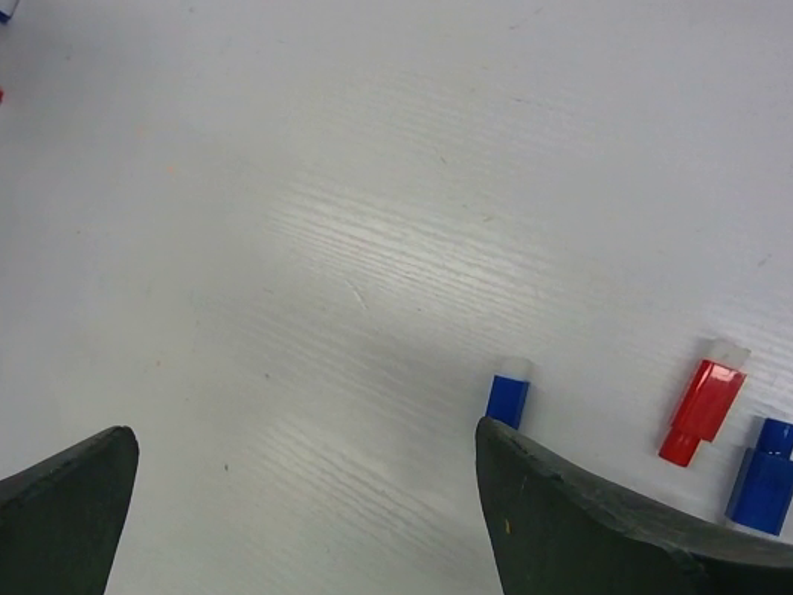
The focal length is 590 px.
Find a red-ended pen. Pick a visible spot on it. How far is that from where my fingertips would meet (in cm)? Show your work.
Where the fingertips would meet: at (303, 437), depth ≈ 14.9 cm
Red-ended pen: at (716, 383), depth ≈ 17.4 cm
Ahead = object depth − fingertip depth = 17.4 − 14.9 = 2.5 cm
Right of the fingertips ≈ 12.2 cm
Down from the fingertips ≈ -1.3 cm
Straight-line distance = √(ahead² + right² + down²) = √(2.5² + 12.2² + (-1.3)²) = 12.5 cm
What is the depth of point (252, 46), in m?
0.255
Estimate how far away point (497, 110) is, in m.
0.213
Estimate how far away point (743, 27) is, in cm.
18.3
